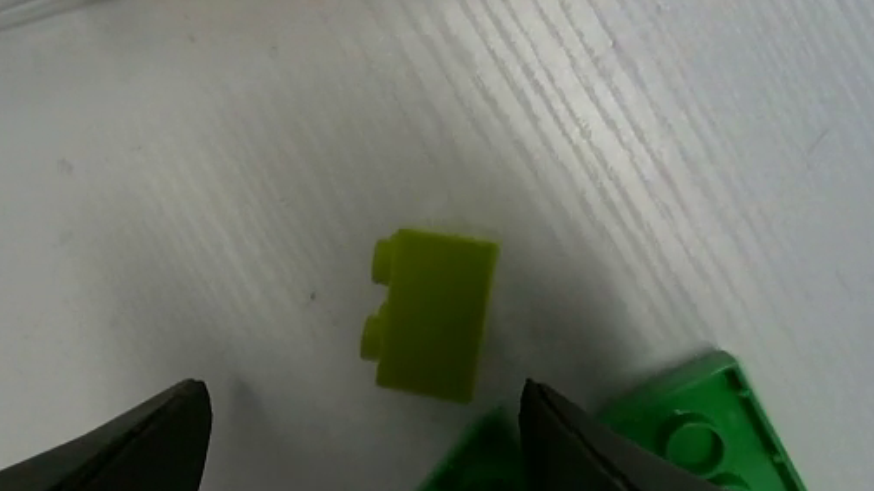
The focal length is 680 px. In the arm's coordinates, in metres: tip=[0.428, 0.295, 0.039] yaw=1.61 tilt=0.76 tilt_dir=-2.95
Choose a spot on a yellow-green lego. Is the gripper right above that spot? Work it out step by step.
Yellow-green lego: pixel (436, 314)
Going straight down, the gripper lands at: (377, 379)
Gap right in the image ≈ 0.017 m
Gap up in the image ≈ 0.020 m
Image right, in the arm's axes = (cos(yaw), sin(yaw)) = (cos(1.61), sin(1.61)) = (-0.039, 0.999)
Image up, in the arm's axes = (-sin(yaw), cos(yaw)) = (-0.999, -0.039)
Move = gap right * image right + gap up * image up = 0.017 * (-0.039, 0.999) + 0.020 * (-0.999, -0.039) = (-0.021, 0.016) m
New position = tip + move = (0.428, 0.295) + (-0.021, 0.016) = (0.407, 0.311) m
Length of the move = sqrt((-0.021)^2 + 0.016^2) = 0.026 m
Lined up (within 0.02 m)? 0.026 >= 0.02, so no
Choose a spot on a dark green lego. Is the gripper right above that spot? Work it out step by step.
Dark green lego: pixel (694, 441)
Going straight down, the gripper lands at: (377, 379)
Gap right in the image ≈ 0.073 m
Gap up in the image ≈ -0.009 m
Image right, in the arm's axes = (cos(yaw), sin(yaw)) = (cos(1.61), sin(1.61)) = (-0.039, 0.999)
Image up, in the arm's axes = (-sin(yaw), cos(yaw)) = (-0.999, -0.039)
Move = gap right * image right + gap up * image up = 0.073 * (-0.039, 0.999) + (-0.009) * (-0.999, -0.039) = (0.006, 0.073) m
New position = tip + move = (0.428, 0.295) + (0.006, 0.073) = (0.434, 0.368) m
Length of the move = sqrt(0.006^2 + 0.073^2) = 0.073 m
Lined up (within 0.02 m)? 0.073 >= 0.02, so no
